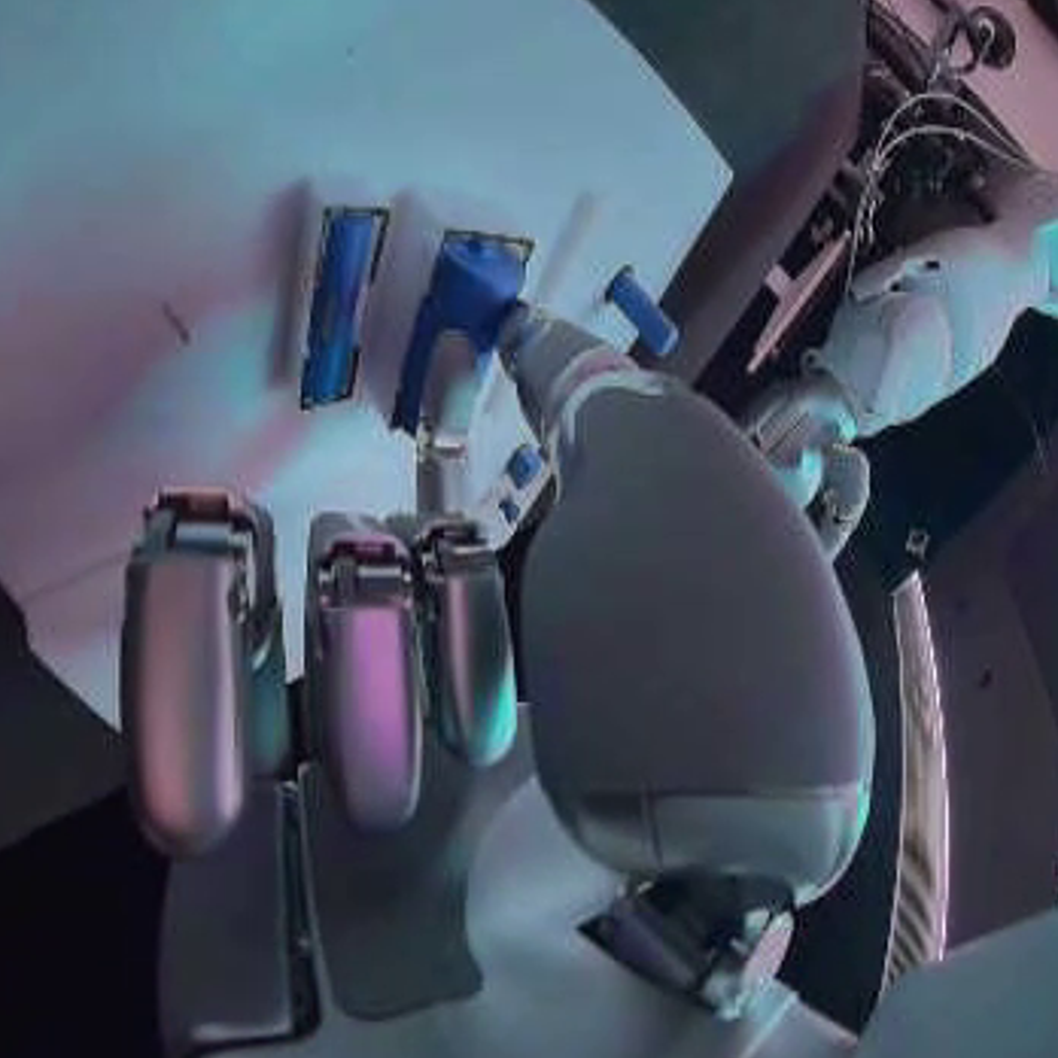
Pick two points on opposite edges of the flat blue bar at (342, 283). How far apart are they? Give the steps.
Real size ≈ 5.0 cm
Edges: (322, 402), (356, 208)
Apparent size = sqrt((356 - 322)^2 + (402 - 208)^2) = 197 px
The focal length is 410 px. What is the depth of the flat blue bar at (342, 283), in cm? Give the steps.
Distance from the camera = focal length * real size / apparent size = 410 * 5.0 / 197 = 10.4 cm
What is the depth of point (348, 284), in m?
0.100
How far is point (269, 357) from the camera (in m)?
0.111
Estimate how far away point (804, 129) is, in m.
0.258
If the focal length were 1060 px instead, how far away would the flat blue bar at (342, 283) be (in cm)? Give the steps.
Distance from the camera = focal length * real size / apparent size = 1060 * 5.0 / 197 = 26.9 cm
